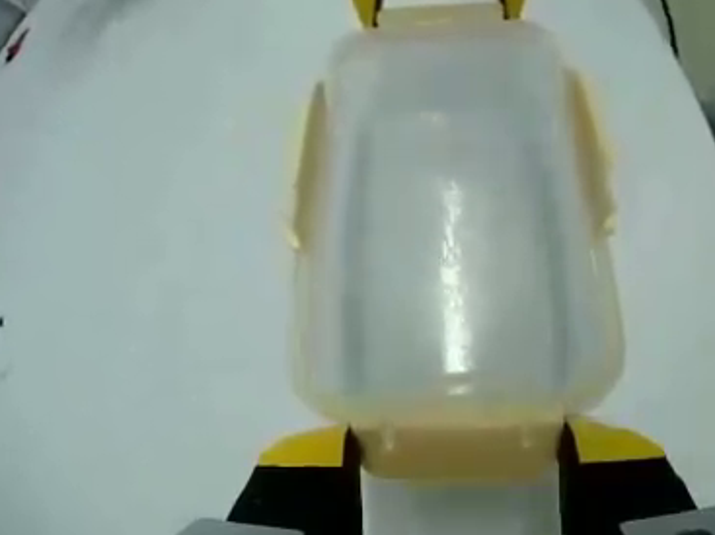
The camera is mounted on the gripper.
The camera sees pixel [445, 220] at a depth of 207 millimetres.
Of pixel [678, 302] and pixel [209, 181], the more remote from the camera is pixel [209, 181].
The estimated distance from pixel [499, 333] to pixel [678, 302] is 100 millimetres.
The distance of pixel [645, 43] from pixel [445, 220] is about 222 millimetres.
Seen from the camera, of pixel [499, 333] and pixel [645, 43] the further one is pixel [645, 43].
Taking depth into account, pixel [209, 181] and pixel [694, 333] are 303 millimetres apart.
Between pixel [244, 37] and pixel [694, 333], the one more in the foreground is pixel [694, 333].
